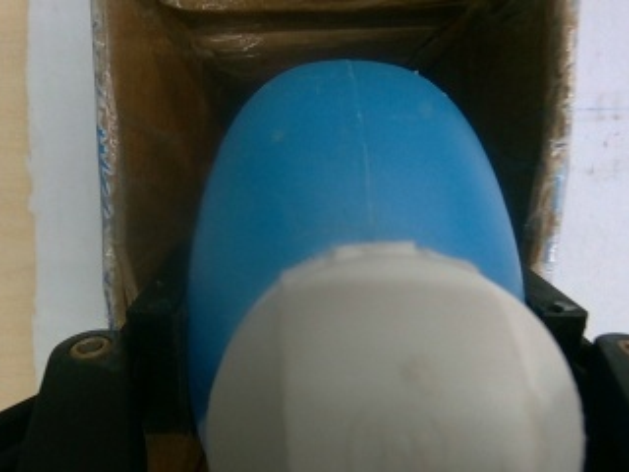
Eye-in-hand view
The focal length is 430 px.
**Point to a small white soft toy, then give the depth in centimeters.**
no small white soft toy in this image

**Need to know the nearer one: the white cap near (396, 364) or the surface at (6, 59).**
white cap near (396, 364)

